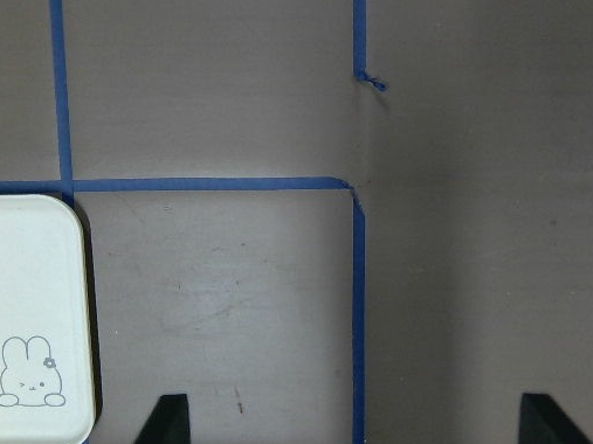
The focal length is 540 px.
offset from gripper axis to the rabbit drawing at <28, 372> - 263 millimeters left, 116 millimeters down
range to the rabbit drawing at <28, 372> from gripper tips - 410 millimeters
